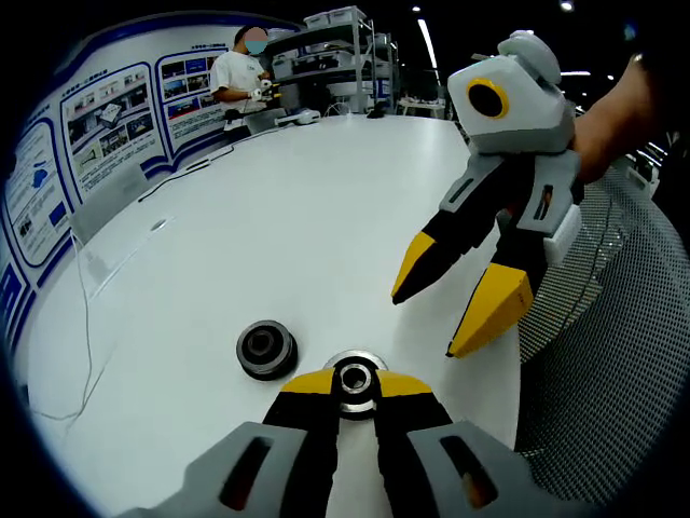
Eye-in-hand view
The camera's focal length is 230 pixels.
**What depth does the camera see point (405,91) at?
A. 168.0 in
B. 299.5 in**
A

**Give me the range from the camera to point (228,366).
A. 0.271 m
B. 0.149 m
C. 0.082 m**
B

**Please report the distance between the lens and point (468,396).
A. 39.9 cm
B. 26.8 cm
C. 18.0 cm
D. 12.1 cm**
D

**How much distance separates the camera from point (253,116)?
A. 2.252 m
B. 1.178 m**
B

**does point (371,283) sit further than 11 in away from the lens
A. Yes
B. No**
B

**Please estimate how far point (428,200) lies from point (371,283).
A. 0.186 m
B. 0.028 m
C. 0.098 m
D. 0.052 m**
A

